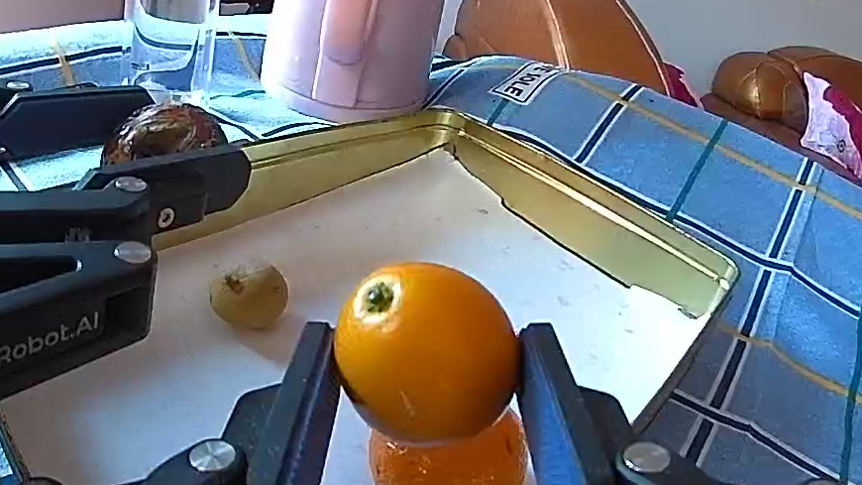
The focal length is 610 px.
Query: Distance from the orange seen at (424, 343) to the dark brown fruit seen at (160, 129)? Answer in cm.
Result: The direct distance between the dark brown fruit seen at (160, 129) and the orange seen at (424, 343) works out to 10.9 cm.
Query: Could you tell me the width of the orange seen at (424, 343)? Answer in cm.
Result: The span of the orange seen at (424, 343) from edge to edge is 3.2 cm.
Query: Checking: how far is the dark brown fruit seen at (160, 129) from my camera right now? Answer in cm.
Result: The distance from the camera to the dark brown fruit seen at (160, 129) is 16.3 cm.
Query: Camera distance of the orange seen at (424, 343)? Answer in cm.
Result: In this image, the depth of the orange seen at (424, 343) is roughly 9.8 cm.
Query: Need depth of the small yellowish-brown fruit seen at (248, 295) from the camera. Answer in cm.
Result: The picture puts the small yellowish-brown fruit seen at (248, 295) at a depth of 21.8 cm.
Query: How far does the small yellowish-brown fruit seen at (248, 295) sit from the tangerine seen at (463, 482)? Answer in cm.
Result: A straight line from the tangerine seen at (463, 482) to the small yellowish-brown fruit seen at (248, 295) would be 10.8 cm long.
